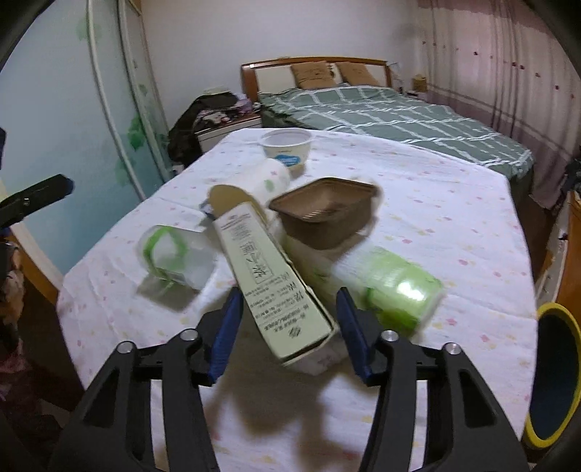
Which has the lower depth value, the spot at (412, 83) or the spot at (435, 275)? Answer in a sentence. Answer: Of the spot at (412, 83) and the spot at (435, 275), the one in front from the camera's view is the spot at (435, 275).
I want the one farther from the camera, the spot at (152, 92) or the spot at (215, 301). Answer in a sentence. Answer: Between the spot at (215, 301) and the spot at (152, 92), the one that lies farther from the camera is the spot at (152, 92).
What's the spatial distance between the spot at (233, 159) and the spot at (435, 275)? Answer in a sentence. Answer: The distance separating the spot at (233, 159) and the spot at (435, 275) is roughly 397 mm.
